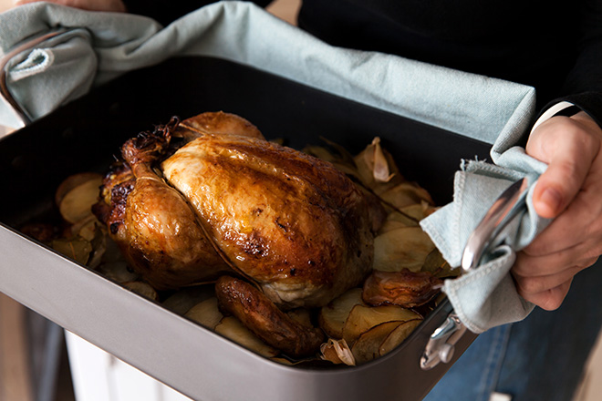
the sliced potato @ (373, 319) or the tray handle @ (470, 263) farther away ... the sliced potato
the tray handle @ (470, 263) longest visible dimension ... 0.139 meters
